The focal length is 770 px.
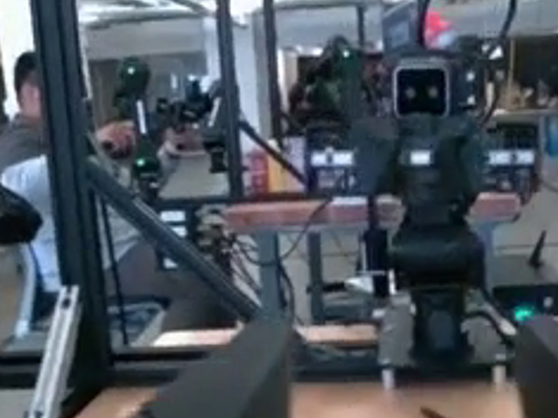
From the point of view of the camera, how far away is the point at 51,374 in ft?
2.454

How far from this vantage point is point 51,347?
2.499 feet

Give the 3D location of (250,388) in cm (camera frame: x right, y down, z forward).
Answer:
(-0.3, 1.9, 8.2)

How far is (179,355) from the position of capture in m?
0.838

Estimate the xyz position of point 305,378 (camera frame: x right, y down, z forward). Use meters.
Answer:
(0.028, 0.171, 0.775)

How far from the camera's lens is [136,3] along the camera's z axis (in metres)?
5.008

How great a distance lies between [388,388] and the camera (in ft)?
2.419

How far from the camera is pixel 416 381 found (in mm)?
745

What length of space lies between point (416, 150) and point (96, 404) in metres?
0.417

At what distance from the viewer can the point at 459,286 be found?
755 millimetres

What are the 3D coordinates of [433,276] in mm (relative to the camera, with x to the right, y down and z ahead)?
(153, 67, 751)

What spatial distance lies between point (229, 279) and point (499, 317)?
11.43 inches

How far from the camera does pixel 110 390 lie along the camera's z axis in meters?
0.807

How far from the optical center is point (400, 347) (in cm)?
77.9
